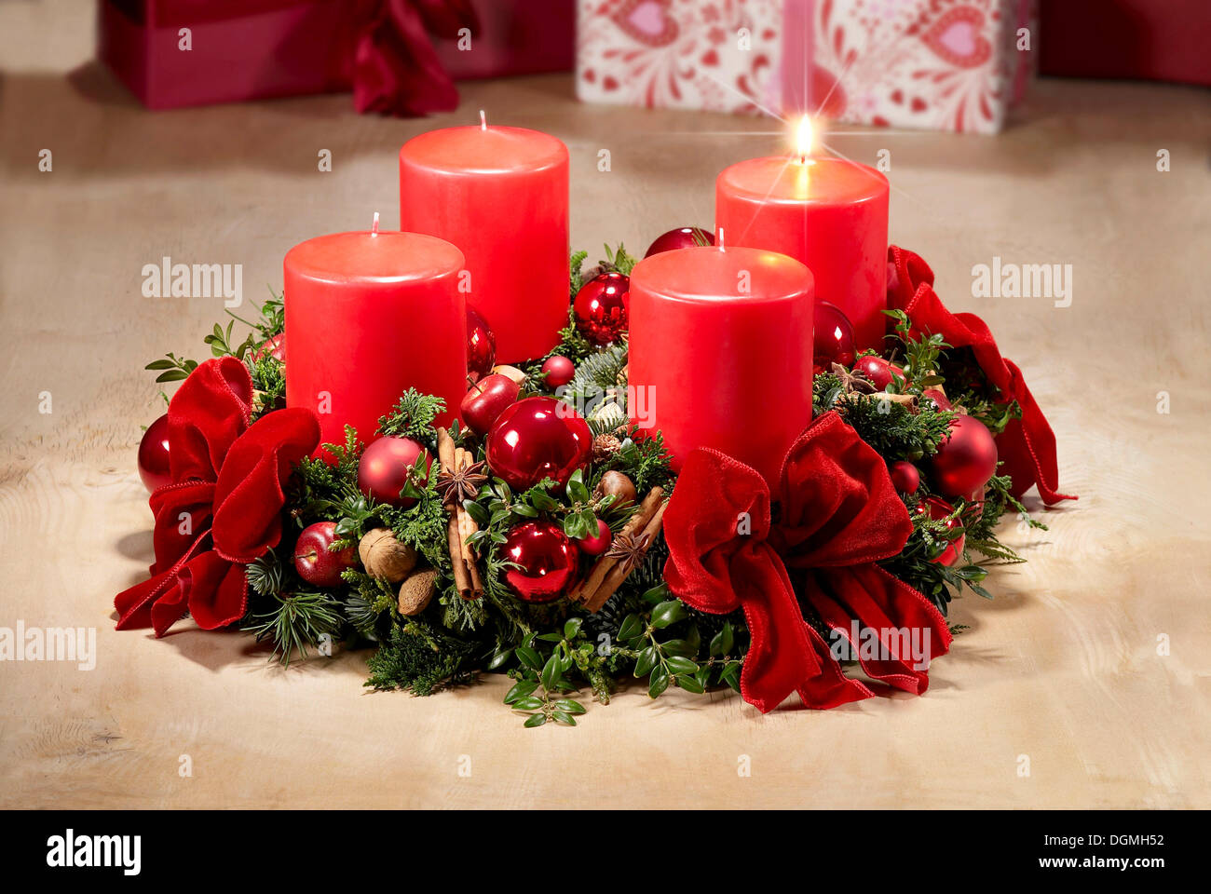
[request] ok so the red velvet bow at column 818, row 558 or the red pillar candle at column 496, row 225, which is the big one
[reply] the red velvet bow
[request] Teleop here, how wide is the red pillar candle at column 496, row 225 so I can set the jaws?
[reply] 8.2 centimeters
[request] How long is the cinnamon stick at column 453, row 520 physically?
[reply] 7.3 centimeters
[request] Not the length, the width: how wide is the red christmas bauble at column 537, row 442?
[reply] 4.6 centimeters
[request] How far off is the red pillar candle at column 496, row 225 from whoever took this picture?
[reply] 117.4 centimeters
